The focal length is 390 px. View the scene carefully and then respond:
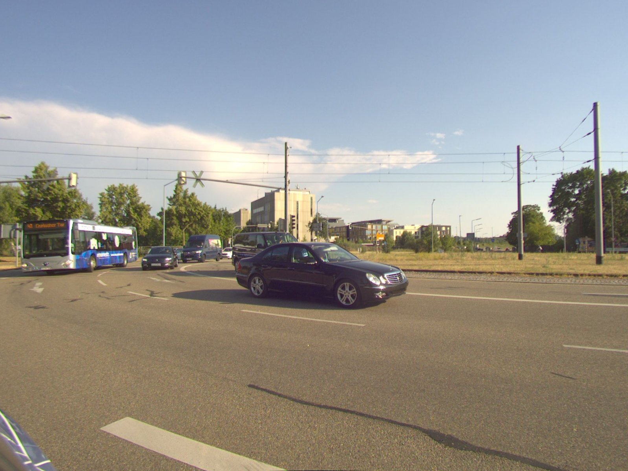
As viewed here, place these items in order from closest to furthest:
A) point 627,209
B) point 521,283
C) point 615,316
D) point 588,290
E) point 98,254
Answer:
point 615,316
point 588,290
point 521,283
point 98,254
point 627,209

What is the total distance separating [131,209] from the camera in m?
47.3

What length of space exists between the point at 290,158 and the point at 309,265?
1400cm

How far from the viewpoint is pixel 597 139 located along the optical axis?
21.1m

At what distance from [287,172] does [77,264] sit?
14501mm

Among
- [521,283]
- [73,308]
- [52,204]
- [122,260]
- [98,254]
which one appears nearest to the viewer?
[73,308]

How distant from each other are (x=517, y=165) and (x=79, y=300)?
30.0 meters

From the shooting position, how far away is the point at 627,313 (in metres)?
7.60

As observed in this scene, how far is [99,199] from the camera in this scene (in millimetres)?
46543

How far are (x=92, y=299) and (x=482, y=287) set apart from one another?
1186 cm

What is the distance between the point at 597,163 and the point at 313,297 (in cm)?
2031

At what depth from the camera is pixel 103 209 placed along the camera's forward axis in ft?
152

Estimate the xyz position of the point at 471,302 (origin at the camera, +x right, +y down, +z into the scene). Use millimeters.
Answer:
(3810, 1568, 9373)

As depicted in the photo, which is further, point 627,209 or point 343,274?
point 627,209

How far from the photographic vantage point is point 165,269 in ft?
79.8

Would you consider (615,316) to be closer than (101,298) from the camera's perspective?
Yes

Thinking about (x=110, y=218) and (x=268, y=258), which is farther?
(x=110, y=218)

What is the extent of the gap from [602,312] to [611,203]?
83.3 meters

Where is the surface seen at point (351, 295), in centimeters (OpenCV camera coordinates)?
(81, 126, 846)

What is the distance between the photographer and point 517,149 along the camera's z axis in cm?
2995

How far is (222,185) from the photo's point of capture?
28.0 meters

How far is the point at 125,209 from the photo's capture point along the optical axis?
47727 mm

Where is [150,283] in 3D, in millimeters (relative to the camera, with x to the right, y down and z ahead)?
(-6950, 1985, 16758)
